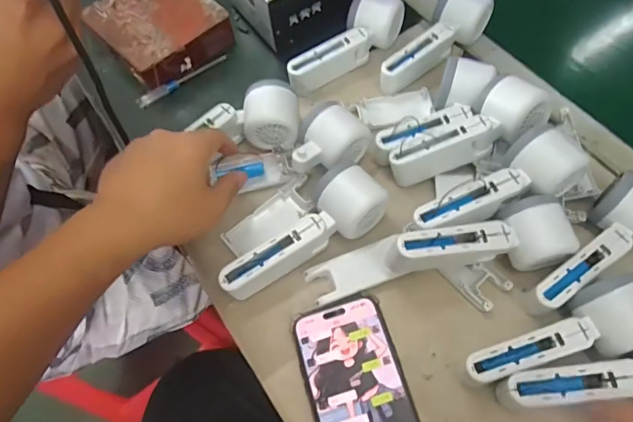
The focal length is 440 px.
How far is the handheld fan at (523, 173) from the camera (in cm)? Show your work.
Opposite edges: (418, 228), (560, 129)
Actual span: about 15.9 cm
Apparent span = sqrt((560 - 418)^2 + (228 - 129)^2) = 173 px
Depth = focal length * actual span / apparent span = 440 * 15.9 / 173 = 40.4 cm
